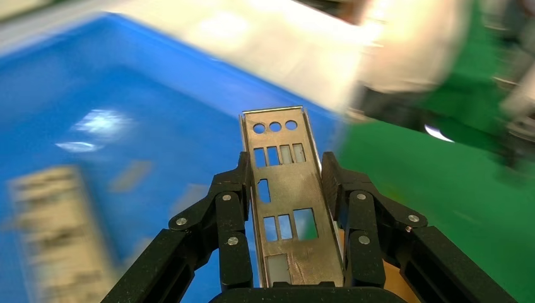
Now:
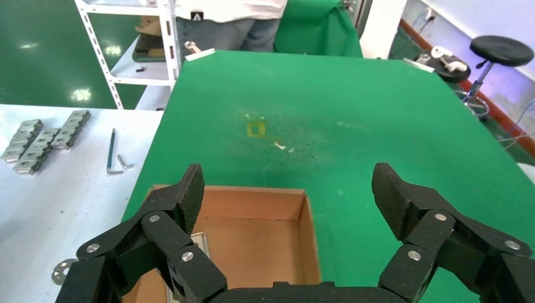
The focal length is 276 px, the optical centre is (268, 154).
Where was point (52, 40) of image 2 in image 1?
hidden
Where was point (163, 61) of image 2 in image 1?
hidden
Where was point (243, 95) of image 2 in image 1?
[385, 166]
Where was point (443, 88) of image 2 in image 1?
out of view
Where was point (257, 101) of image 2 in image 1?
[394, 175]
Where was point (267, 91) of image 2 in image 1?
[404, 167]
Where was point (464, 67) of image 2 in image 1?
out of view
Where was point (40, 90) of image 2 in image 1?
hidden
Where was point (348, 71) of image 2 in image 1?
[480, 165]
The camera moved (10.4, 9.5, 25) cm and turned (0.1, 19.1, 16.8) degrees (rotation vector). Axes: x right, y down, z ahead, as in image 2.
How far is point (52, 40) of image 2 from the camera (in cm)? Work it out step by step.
In image 1: hidden, so can't triangulate
Depth ~ 213.5 cm
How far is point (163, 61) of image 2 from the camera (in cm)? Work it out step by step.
In image 1: hidden, so can't triangulate
Depth ~ 155.0 cm
